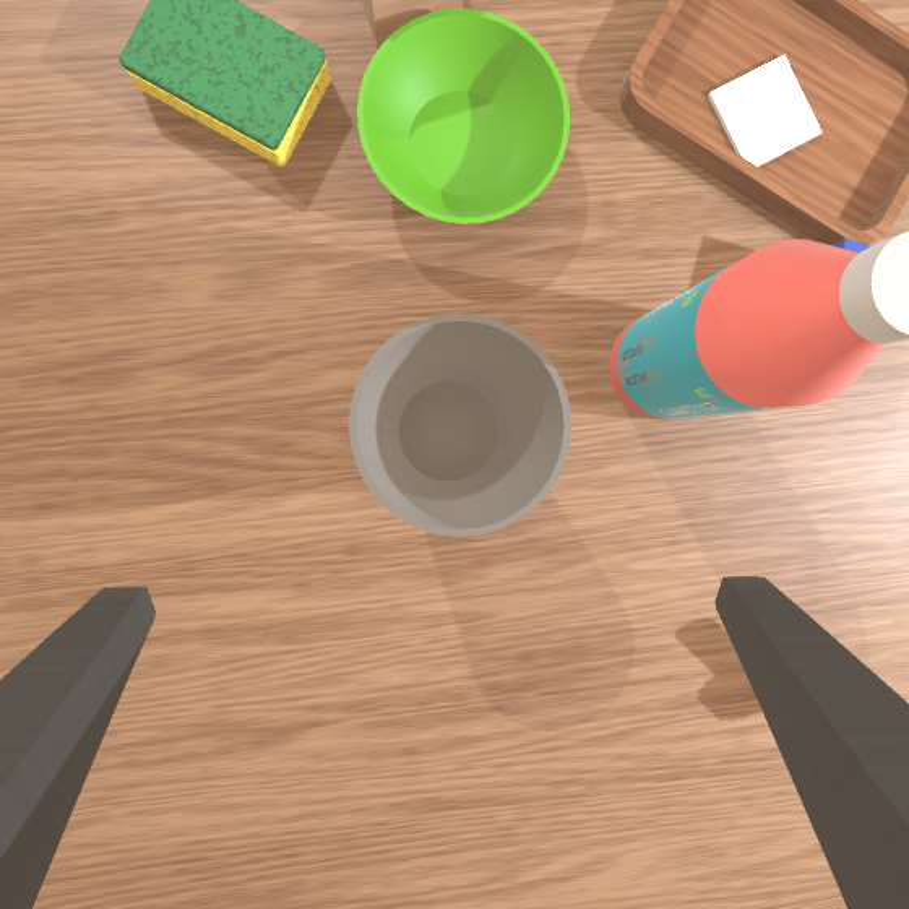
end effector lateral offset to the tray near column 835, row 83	Right 9.2 inches.
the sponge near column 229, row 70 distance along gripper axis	11.4 inches.
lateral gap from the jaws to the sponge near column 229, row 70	Left 4.1 inches.
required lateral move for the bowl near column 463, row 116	Right.
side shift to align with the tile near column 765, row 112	Right 7.5 inches.
